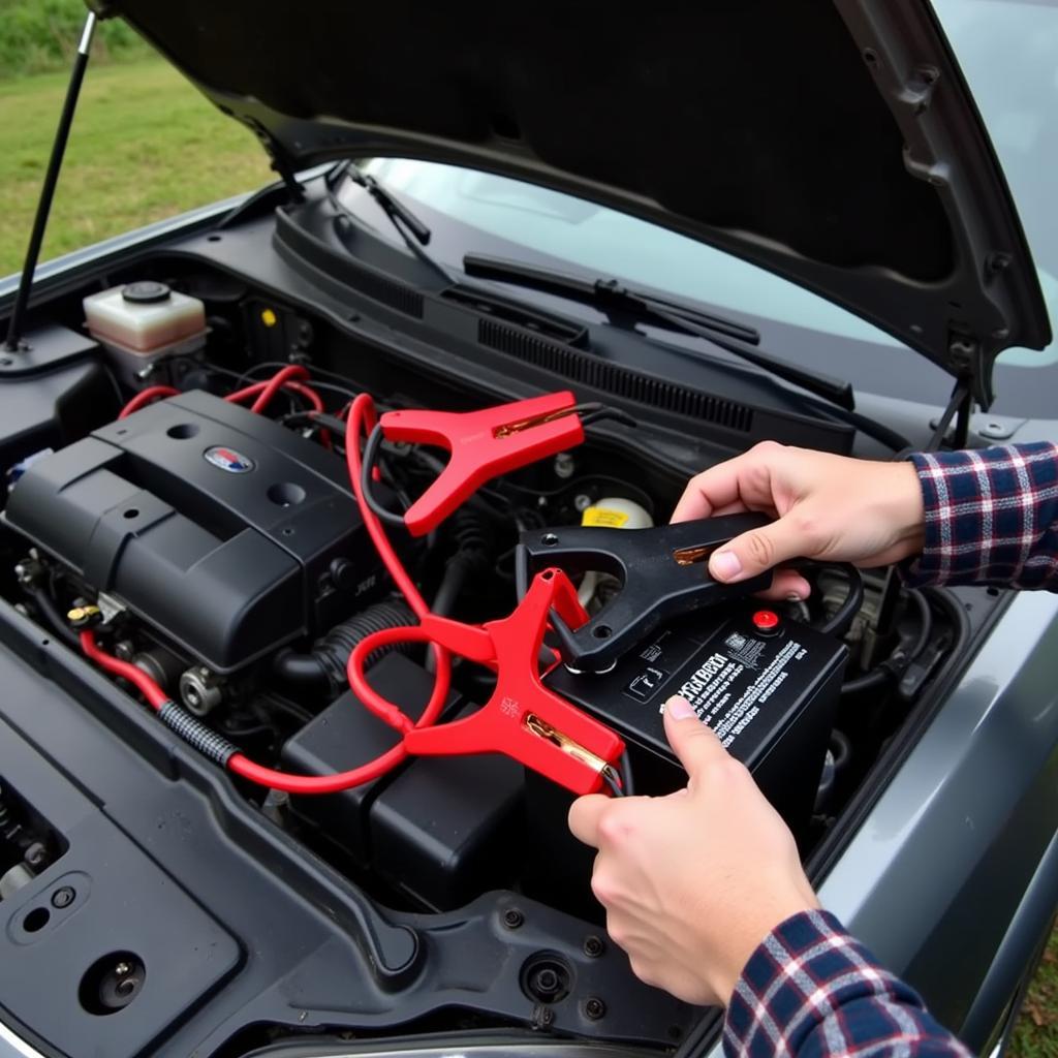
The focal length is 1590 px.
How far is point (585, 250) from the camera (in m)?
1.521
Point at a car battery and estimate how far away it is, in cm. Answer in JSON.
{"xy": [727, 692], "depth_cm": 102.0}
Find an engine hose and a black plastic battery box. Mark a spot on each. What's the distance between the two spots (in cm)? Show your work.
Engine hose: pixel (343, 646), depth: about 125.7 cm
Black plastic battery box: pixel (413, 800), depth: about 113.4 cm
Difference in the image plane: about 12.1 cm
Depth difference = 125.7 - 113.4 = 12.3 cm
Distance = sqrt(difference in the image plane^2 + depth difference^2) = sqrt(12.1^2 + 12.3^2) = 17.3 cm
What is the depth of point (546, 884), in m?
1.109
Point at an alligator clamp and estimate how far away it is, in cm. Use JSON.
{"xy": [512, 696], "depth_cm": 105.0}
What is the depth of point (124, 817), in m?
1.143
